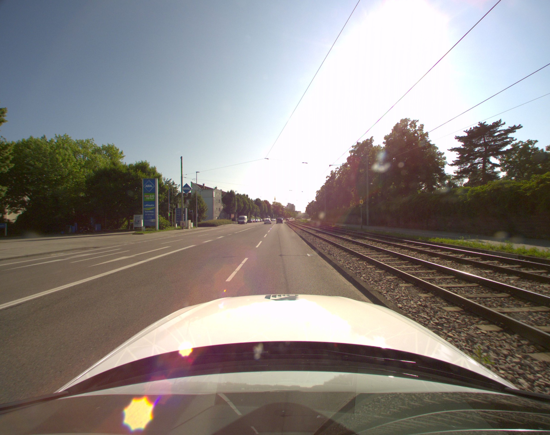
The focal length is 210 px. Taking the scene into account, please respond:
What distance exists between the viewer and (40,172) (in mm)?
27156

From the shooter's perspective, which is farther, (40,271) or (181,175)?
(181,175)

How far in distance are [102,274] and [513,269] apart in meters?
11.3

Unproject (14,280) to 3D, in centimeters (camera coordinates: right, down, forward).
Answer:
(-709, 170, 552)

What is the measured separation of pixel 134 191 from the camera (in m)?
30.5

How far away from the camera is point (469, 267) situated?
6300 mm

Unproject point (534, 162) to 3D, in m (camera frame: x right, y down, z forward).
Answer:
(56.51, -11.70, 45.47)

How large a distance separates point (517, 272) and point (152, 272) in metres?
9.98

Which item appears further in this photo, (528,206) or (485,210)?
(485,210)

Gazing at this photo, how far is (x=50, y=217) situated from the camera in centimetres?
3015

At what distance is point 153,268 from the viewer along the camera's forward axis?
258 inches

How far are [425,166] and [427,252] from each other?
23.8 m

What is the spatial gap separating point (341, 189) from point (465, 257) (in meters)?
45.3

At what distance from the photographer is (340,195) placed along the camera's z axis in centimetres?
5076

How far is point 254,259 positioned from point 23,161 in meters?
42.0

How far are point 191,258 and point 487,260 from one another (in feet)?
36.2

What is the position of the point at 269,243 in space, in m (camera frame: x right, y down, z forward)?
(-0.57, 1.66, 12.87)

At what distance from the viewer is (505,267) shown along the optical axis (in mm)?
6348

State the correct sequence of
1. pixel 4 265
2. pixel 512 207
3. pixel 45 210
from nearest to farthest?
1. pixel 4 265
2. pixel 512 207
3. pixel 45 210

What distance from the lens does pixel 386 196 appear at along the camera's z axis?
97.9 ft

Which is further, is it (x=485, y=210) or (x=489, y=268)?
(x=485, y=210)

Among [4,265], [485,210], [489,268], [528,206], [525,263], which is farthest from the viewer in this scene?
[485,210]

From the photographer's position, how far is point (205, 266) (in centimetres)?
663
